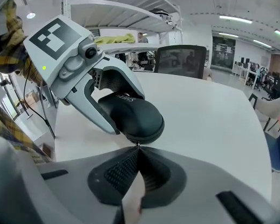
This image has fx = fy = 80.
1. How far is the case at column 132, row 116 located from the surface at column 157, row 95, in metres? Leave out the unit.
0.19
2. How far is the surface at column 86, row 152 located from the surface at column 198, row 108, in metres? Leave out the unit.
0.28
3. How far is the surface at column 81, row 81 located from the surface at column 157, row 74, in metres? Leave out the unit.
0.49
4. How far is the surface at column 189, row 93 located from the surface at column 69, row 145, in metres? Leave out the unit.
0.38
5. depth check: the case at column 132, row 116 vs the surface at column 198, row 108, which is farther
surface at column 198, row 108
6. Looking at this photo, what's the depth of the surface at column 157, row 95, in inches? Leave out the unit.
11
